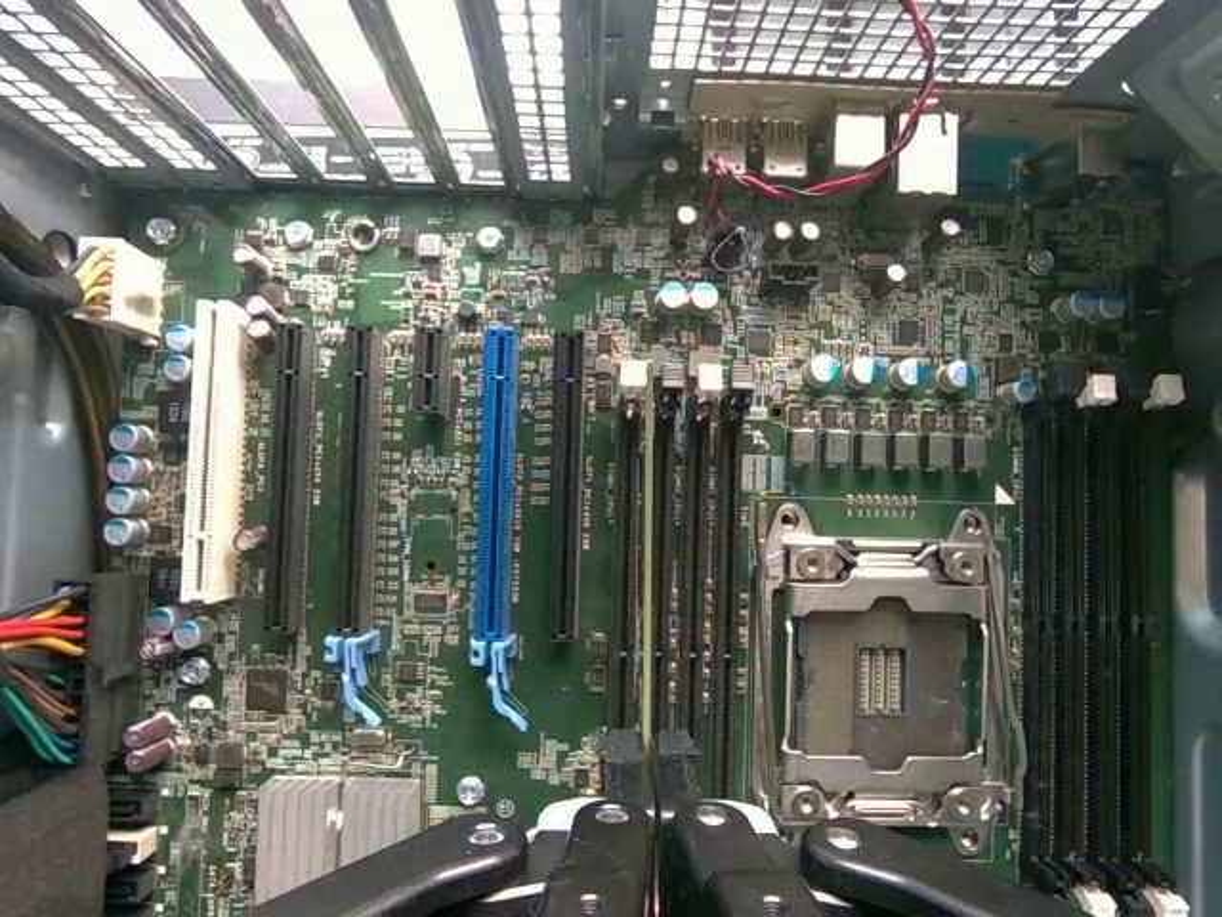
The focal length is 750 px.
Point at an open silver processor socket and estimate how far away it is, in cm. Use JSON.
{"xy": [883, 660], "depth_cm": 22.6}
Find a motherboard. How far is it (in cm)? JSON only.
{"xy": [422, 553], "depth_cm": 22.7}
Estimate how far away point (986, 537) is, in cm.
23.0
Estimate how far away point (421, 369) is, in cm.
22.3
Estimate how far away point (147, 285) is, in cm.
22.1
